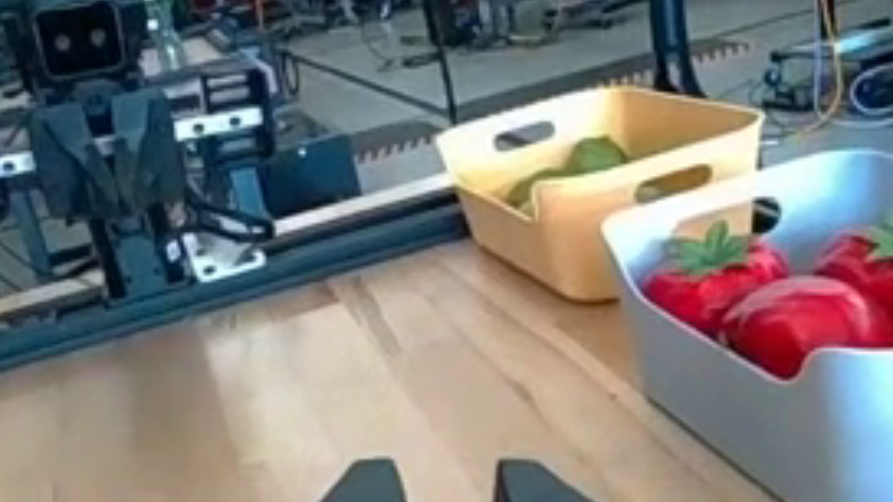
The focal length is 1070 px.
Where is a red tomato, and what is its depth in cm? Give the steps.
Position in the image: (805, 313)
Opposite edges: (729, 346), (873, 301)
Apparent span = √((873 - 729)² + (346 - 301)²) = 151 px
Actual span ≈ 5.2 cm
Distance from the camera = focal length · actual span / apparent span = 1070 · 5.2 / 151 = 36.8 cm
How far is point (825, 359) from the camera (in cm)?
32.2
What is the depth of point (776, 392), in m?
0.356
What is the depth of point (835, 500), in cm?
34.5
